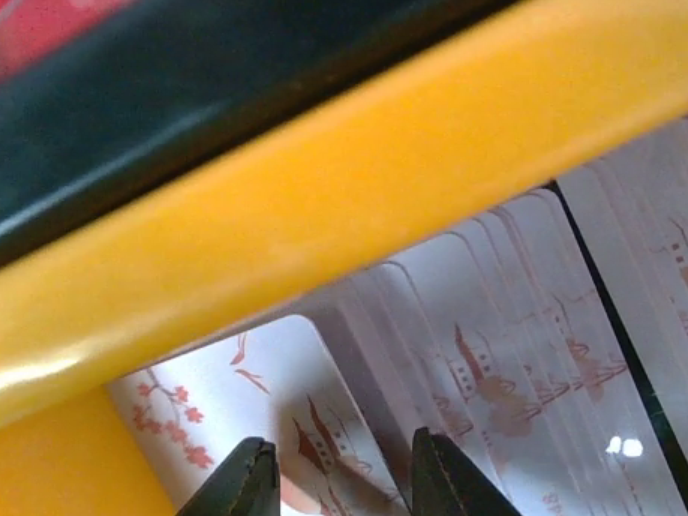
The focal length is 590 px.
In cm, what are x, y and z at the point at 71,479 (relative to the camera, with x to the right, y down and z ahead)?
(-4.6, 3.7, 9.7)

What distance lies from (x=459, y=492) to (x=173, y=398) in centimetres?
5.9

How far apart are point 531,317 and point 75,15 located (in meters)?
0.09

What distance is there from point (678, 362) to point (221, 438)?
0.264 ft

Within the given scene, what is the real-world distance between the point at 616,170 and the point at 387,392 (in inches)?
2.03

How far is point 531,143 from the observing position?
34 mm

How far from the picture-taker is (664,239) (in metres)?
0.09

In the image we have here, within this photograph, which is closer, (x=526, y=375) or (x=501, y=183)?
(x=501, y=183)

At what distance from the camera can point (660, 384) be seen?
9.6 cm

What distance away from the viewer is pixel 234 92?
0.04m

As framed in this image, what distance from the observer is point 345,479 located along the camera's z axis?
0.10 meters

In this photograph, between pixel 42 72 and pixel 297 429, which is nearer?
pixel 42 72

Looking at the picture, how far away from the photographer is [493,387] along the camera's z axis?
99mm

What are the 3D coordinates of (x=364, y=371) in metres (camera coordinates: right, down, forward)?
(0.004, 0.019, 0.100)

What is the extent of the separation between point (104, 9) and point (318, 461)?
0.09 meters

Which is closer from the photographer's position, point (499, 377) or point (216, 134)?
point (216, 134)

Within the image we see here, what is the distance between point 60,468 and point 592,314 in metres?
0.09

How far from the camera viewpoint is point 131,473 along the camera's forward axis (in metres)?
0.11

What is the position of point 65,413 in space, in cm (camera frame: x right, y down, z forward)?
(-4.9, 2.7, 10.2)

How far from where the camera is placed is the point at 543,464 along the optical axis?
100mm

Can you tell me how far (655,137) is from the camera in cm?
9.1
